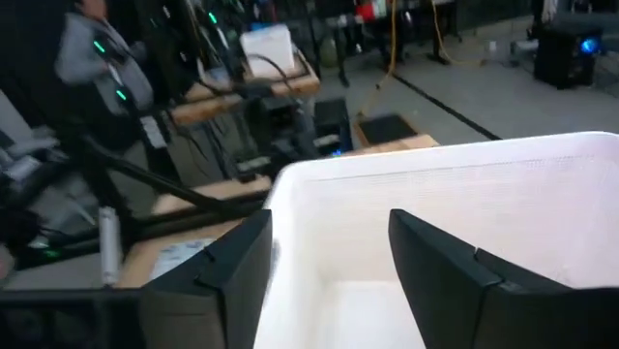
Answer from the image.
distance from camera to the point at [554, 125]? Answer in m. Answer: 2.11
camera to the point at [474, 324] distance pls
Answer in m. Answer: 0.06
how much further is the point at [176, 14] than the point at [329, 321] from the cam
Answer in m. Answer: 1.78
